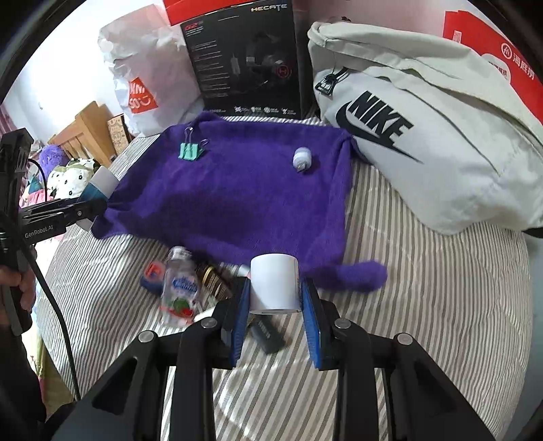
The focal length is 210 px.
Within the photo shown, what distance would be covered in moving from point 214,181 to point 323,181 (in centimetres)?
14.5

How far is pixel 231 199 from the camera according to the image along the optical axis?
0.253 metres

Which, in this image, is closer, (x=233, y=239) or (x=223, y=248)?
(x=223, y=248)

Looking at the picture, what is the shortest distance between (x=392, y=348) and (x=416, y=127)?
0.201m

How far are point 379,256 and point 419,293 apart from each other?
6.1cm

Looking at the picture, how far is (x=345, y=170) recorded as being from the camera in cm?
21.8

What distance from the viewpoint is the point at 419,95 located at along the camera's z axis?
0.145 metres

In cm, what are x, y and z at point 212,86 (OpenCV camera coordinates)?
(-12.4, -28.4, 32.7)

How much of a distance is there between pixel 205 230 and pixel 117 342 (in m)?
0.186

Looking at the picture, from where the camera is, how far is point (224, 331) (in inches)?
2.73

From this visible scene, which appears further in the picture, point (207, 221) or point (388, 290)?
point (207, 221)

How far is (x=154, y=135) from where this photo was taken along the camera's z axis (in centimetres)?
40.6

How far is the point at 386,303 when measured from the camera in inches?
6.70

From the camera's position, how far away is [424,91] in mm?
140

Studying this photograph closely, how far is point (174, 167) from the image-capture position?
306 millimetres

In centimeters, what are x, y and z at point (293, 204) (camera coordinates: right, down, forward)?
(2.0, -3.0, 23.7)

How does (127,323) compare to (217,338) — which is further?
(127,323)

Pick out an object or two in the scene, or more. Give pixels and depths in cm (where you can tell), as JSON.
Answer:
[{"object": "purple knitted cloth", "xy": [238, 190], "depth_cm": 26.0}, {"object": "small clear plastic bottle", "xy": [179, 288]}]
